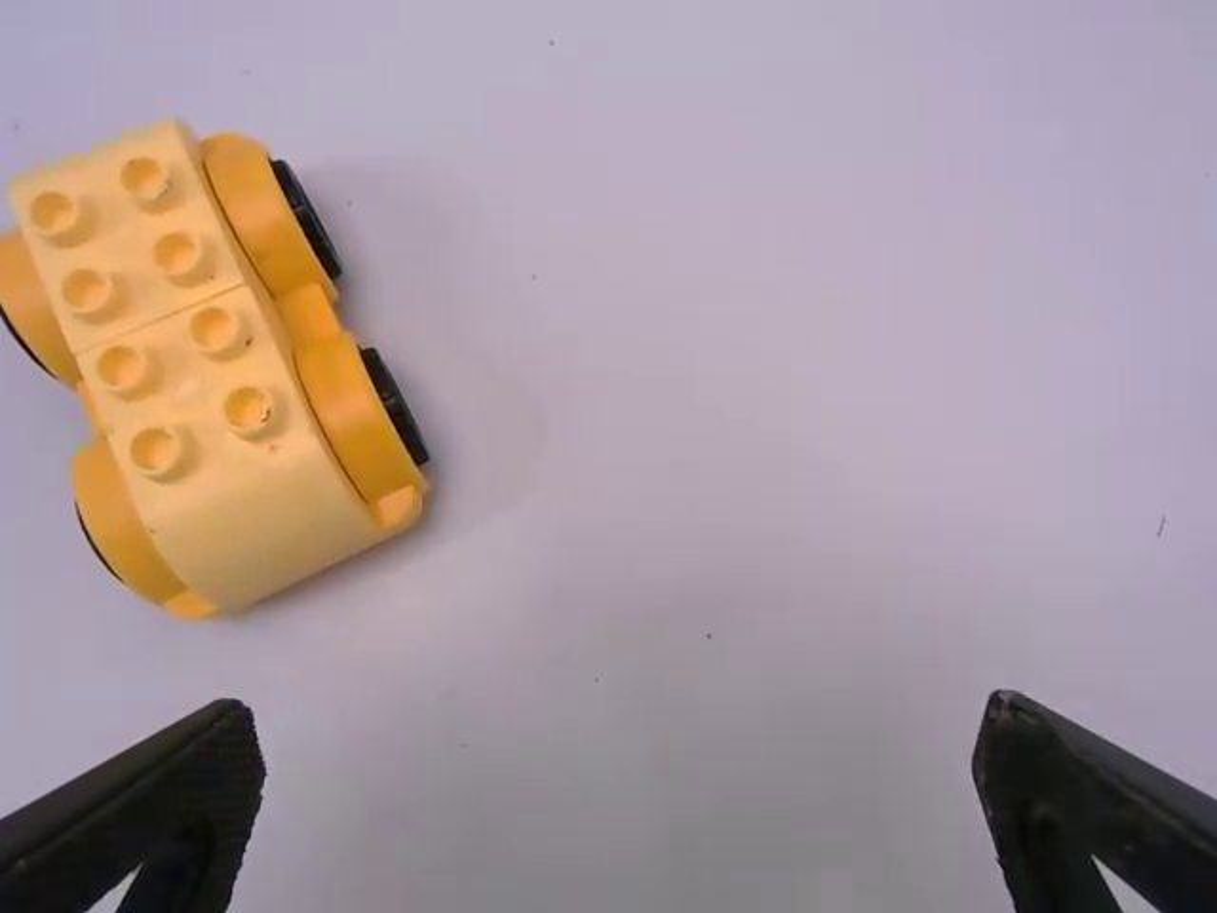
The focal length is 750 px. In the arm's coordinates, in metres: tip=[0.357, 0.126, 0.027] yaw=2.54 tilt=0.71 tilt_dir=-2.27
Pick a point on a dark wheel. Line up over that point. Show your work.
Dark wheel: at (301, 208)
Spot straight below the gripper: (591, 706)
Gap right in the picture ≈ -0.060 m
Gap up in the picture ≈ 0.098 m
Picture right, in the arm's axes = (cos(yaw), sin(yaw)) = (cos(2.54), sin(2.54)) = (-0.824, 0.566)
Picture up, in the arm's axes = (-sin(yaw), cos(yaw)) = (-0.566, -0.824)
Move = gap right * picture right + gap up * picture up = -0.060 * (-0.824, 0.566) + 0.098 * (-0.566, -0.824) = (-0.006, -0.115) m
Target = tip + move = (0.357, 0.126) + (-0.006, -0.115) = (0.351, 0.011) m
Distance to move = sqrt((-0.006)^2 + (-0.115)^2) = 0.115 m
Lined up before the move (within 0.02 m)? 0.115 >= 0.02, so no
